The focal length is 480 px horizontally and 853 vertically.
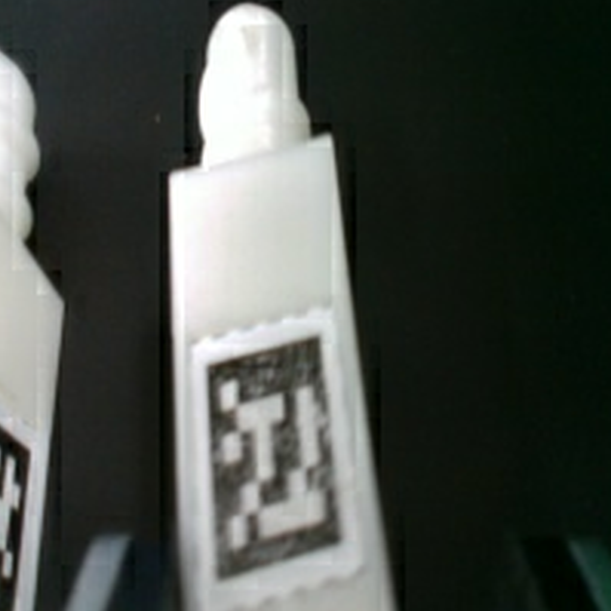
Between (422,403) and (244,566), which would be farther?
(422,403)

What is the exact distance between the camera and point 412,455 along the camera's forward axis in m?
0.106

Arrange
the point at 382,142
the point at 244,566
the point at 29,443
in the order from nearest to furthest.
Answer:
the point at 244,566
the point at 29,443
the point at 382,142

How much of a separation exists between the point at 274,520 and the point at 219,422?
0.54 inches

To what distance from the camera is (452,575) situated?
10.0 cm

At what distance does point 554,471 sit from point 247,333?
68 millimetres

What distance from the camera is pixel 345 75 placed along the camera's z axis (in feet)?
0.428

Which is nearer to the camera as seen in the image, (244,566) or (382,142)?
(244,566)

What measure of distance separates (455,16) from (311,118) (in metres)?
0.043

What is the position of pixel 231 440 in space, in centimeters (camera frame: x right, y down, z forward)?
(-1.3, 1.3, 8.4)

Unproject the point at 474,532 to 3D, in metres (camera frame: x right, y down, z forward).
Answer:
(0.035, 0.027, 0.101)

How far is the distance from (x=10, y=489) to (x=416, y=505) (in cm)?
8.2

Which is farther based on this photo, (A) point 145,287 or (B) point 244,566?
(A) point 145,287

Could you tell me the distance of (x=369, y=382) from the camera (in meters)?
0.110

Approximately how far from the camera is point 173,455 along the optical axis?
10.8cm

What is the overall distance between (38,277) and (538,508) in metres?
0.111

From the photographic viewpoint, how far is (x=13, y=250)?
0.099 m

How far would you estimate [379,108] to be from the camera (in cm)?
12.7

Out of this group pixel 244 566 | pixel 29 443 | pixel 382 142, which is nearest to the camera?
pixel 244 566

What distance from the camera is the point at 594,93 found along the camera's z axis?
0.412 ft

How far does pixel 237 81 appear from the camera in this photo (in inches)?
4.03

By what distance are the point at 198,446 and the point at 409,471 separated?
0.047 meters

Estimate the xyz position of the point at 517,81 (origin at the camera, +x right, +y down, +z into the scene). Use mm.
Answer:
(56, -33, 128)
